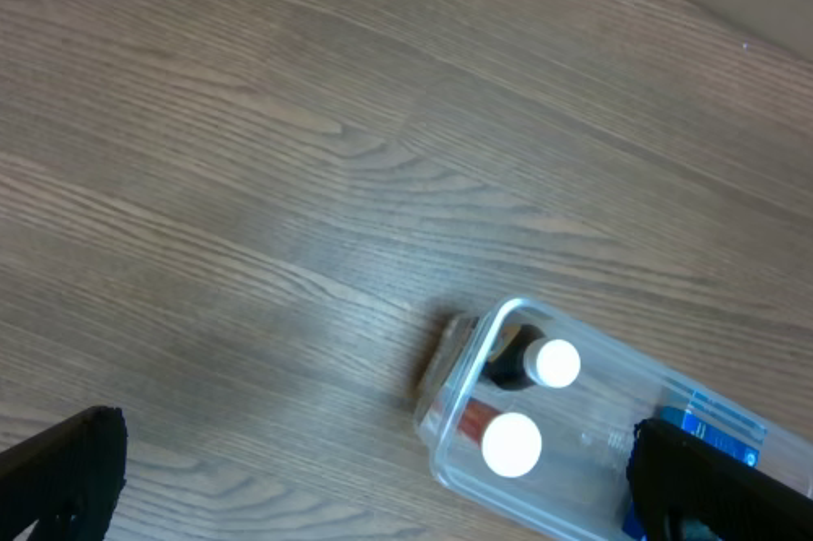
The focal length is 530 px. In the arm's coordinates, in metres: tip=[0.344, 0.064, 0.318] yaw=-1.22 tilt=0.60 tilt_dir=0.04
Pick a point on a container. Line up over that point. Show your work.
Container: at (566, 497)
Where the gripper would land: (288, 336)
Offset right in the picture ≈ 0.236 m
Offset up in the picture ≈ -0.136 m
Picture right, in the arm's axes = (cos(yaw), sin(yaw)) = (cos(-1.22), sin(-1.22)) = (0.344, -0.939)
Picture up, in the arm's axes = (-sin(yaw), cos(yaw)) = (0.939, 0.344)
Move = offset right × picture right + offset up × picture up = 0.236 × (0.344, -0.939) + (-0.136) × (0.939, 0.344) = (-0.047, -0.268) m
Target = tip + move = (0.344, 0.064) + (-0.047, -0.268) = (0.297, -0.204) m
Length of the move = √((-0.047)² + (-0.268)²) = 0.272 m
Lined up already (within 0.02 m)? 0.272 ≥ 0.02, so no
